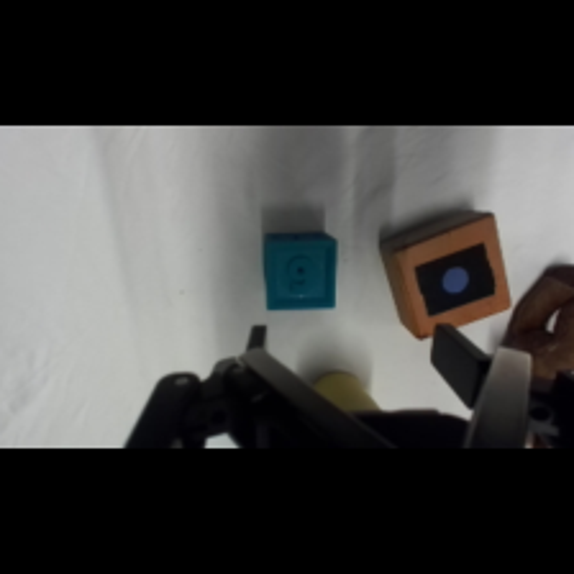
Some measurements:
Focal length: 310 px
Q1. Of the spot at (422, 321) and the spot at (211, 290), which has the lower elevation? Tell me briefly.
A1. It's the spot at (211, 290).

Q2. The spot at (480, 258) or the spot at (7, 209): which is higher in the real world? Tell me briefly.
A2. It's the spot at (480, 258).

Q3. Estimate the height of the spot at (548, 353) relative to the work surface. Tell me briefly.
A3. It's 49mm up.

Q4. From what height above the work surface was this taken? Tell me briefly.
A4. It's 286mm up.

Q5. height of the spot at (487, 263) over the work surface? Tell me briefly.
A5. Its height is 36mm.

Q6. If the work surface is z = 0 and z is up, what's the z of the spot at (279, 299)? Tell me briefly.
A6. Its height is 48mm.

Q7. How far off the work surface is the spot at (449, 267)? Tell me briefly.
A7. Its height is 36mm.

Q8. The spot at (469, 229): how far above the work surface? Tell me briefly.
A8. Its height is 37mm.

